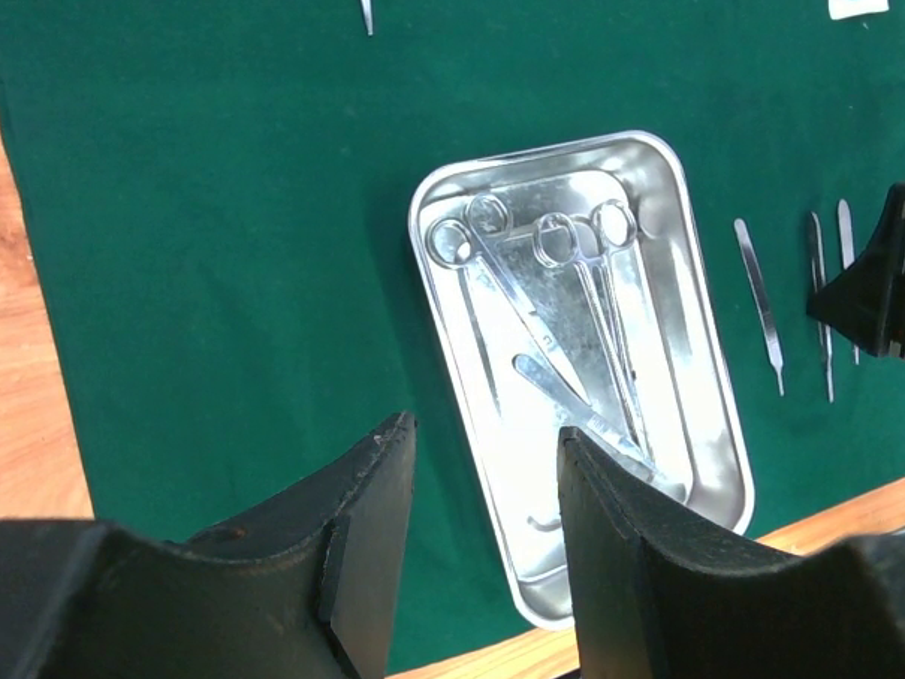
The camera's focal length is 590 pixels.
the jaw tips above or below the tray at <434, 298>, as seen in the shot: below
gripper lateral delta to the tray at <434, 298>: 3 centimetres left
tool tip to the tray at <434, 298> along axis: 12 centimetres
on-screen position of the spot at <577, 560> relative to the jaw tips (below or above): below
